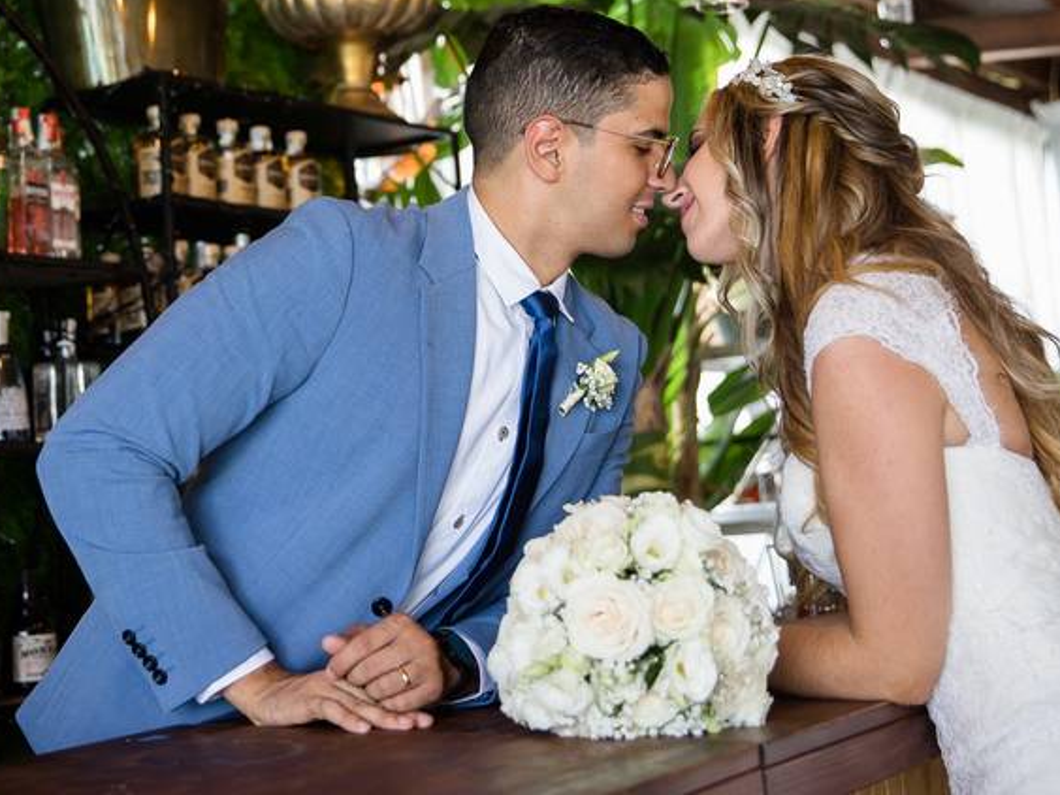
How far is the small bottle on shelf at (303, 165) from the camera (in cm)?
428.5
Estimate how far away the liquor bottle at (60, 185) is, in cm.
368.0
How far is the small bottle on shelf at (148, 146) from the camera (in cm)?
394.9
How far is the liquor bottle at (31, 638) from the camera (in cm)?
348.4
